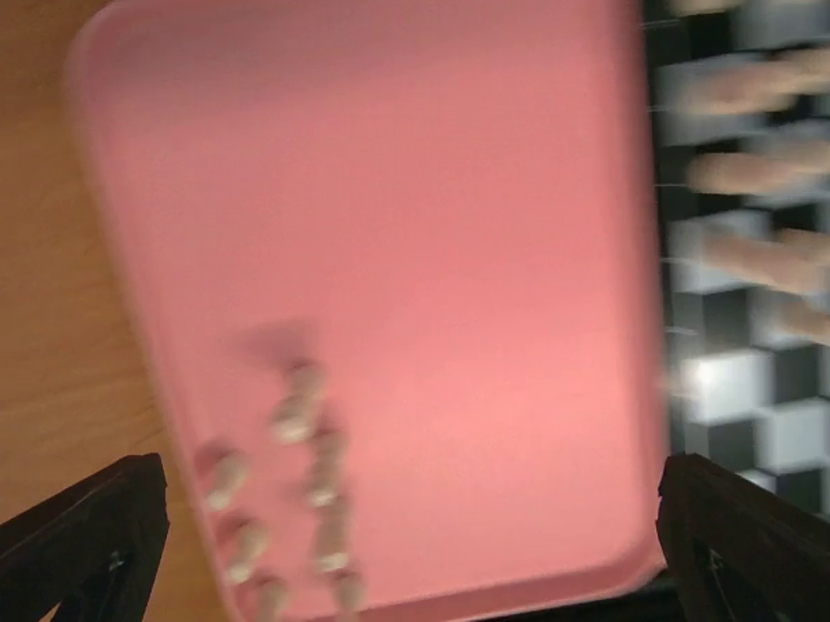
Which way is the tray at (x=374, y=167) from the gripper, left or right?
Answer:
For the tray at (x=374, y=167), it's left.
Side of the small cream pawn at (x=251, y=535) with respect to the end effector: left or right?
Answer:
Left, that's it.
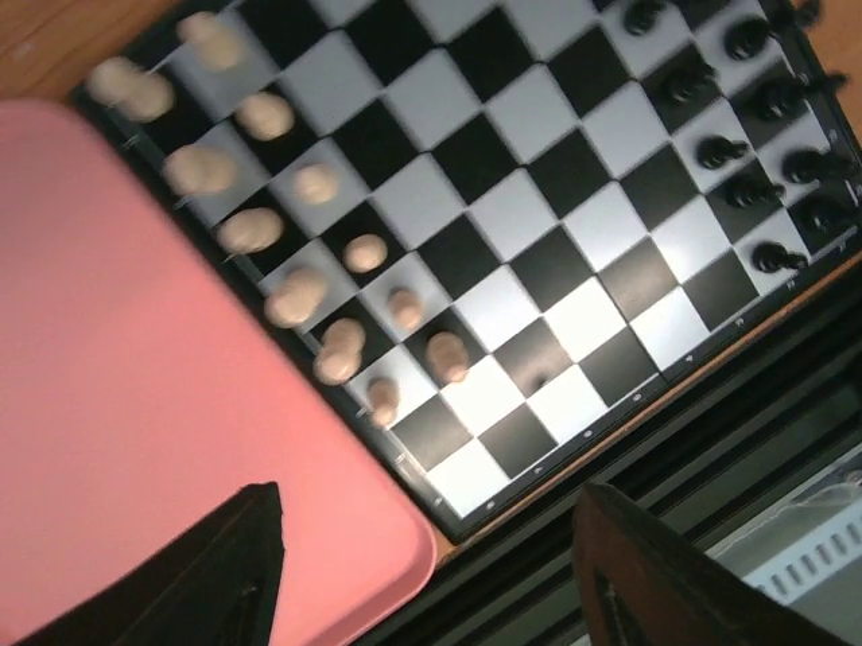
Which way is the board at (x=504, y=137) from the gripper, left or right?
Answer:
For the board, it's right.
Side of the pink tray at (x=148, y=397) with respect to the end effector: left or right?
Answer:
Left, that's it.
